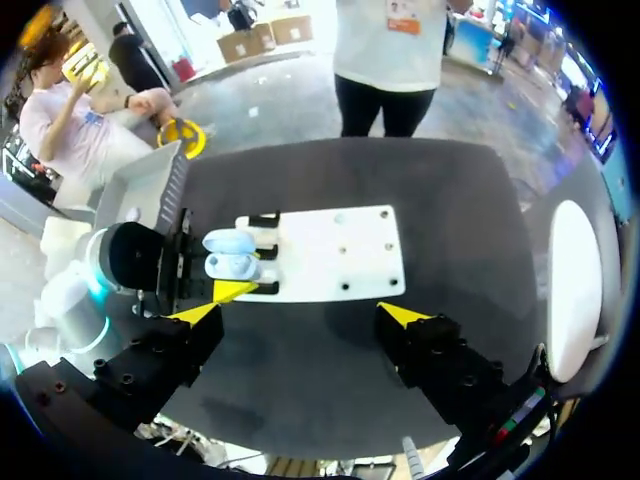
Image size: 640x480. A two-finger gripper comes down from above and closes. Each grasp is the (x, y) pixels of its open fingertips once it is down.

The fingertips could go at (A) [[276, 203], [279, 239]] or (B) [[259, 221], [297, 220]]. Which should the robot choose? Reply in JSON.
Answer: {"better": "A", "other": "finger_hits_object"}

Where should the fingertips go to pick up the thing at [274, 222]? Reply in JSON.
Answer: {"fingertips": [[265, 214], [268, 235]]}

